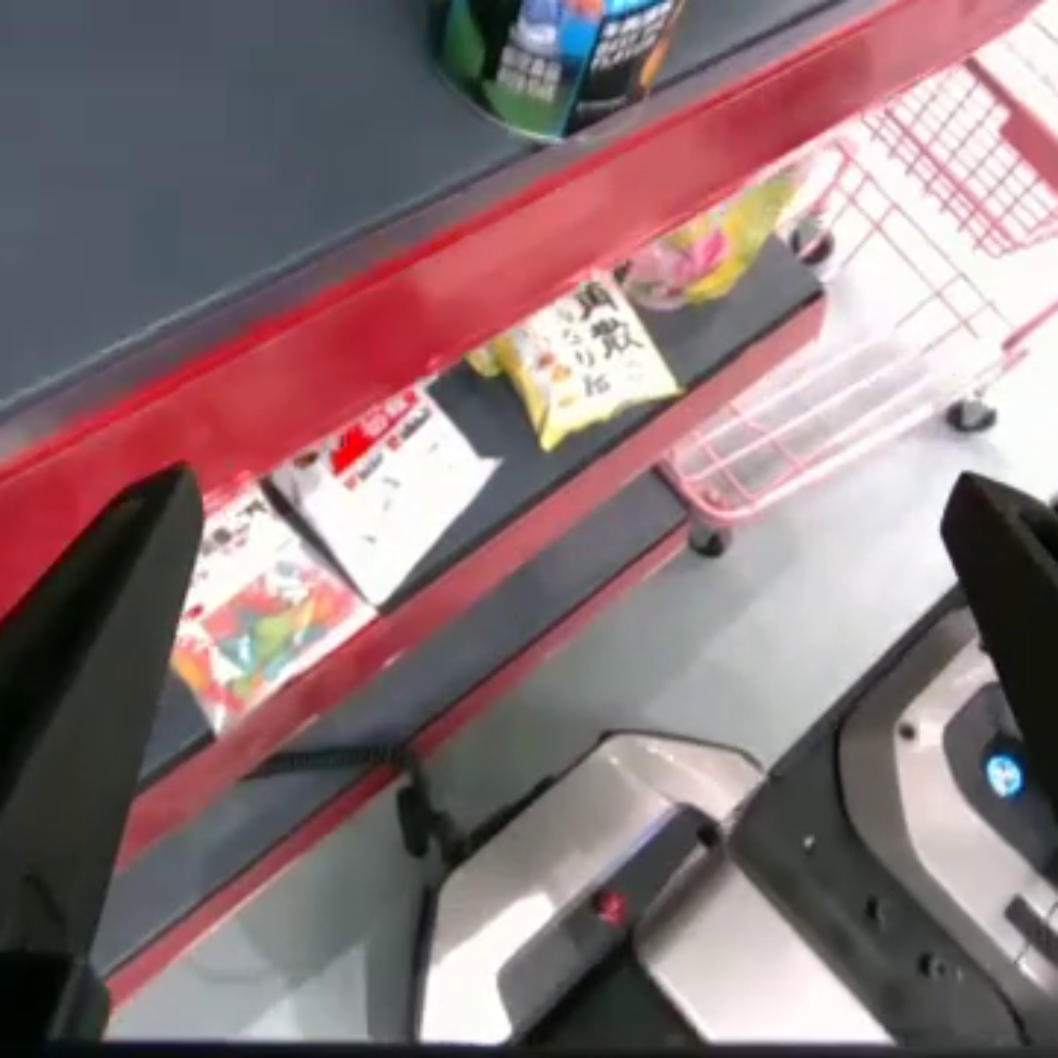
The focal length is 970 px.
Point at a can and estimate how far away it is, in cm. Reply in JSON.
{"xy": [556, 60], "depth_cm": 24.8}
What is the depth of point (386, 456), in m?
0.639
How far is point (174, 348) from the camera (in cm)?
22.1
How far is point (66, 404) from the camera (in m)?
0.210
